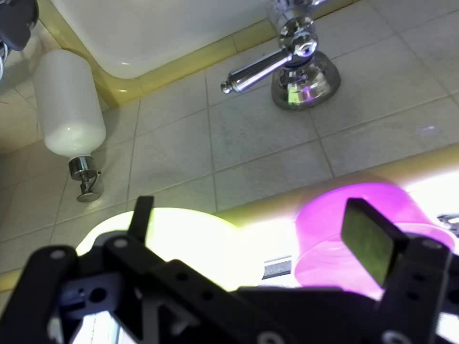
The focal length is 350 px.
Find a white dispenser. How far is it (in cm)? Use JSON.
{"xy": [69, 100], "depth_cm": 43.0}
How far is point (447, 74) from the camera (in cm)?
31.0
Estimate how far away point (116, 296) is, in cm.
11.7
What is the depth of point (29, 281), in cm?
9.5
